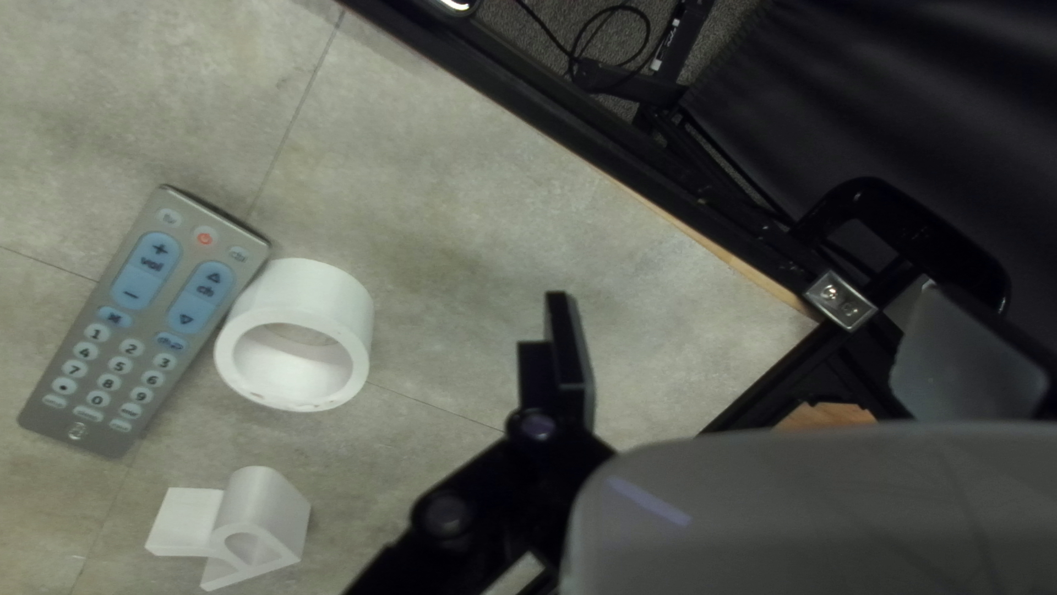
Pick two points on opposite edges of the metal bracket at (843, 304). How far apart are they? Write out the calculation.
Actual size ≈ 3.4 cm
Edges: (816, 281), (864, 322)
Apparent size = √((864 − 816)² + (322 − 281)²) = 63 px
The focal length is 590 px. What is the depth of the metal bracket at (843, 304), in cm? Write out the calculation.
Distance from the camera = focal length × actual size ÷ apparent size = 590 × 3.4 ÷ 63 = 31.8 cm
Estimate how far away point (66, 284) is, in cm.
26.8
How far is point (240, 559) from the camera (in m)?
0.339
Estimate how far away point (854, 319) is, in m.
0.321
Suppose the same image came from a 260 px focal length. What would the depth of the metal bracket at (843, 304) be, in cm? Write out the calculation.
Distance from the camera = focal length × actual size ÷ apparent size = 260 × 3.4 ÷ 63 = 14.0 cm
